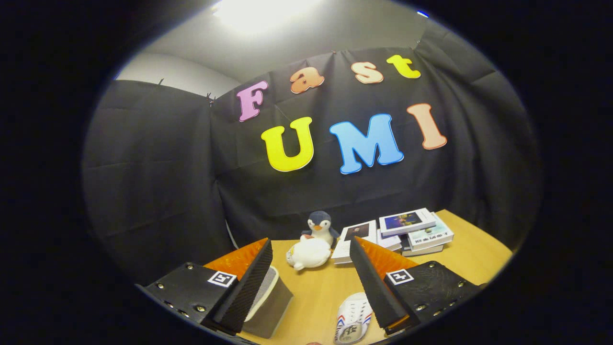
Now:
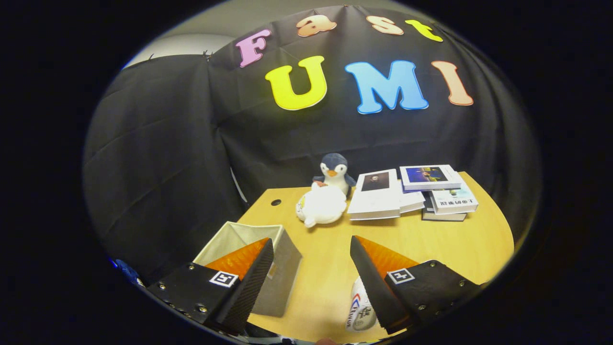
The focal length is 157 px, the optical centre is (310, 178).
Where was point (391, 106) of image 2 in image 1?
[370, 164]
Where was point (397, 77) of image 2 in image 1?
[374, 133]
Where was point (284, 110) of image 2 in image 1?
[276, 171]
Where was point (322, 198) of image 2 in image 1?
[309, 244]
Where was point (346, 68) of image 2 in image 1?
[331, 129]
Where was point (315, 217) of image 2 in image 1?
[303, 262]
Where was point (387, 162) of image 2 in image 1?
[367, 215]
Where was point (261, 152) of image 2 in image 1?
[254, 207]
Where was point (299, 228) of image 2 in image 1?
[289, 271]
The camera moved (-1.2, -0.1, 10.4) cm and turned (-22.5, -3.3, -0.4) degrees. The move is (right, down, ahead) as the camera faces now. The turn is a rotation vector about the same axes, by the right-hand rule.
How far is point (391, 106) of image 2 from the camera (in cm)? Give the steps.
Match in image 1: (370, 164)
Lens distortion: too large to triangulate
Estimated depth ≈ 58.0 cm
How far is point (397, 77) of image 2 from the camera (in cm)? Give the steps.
Match in image 1: (374, 133)
Lens distortion: too large to triangulate
Estimated depth ≈ 49.3 cm
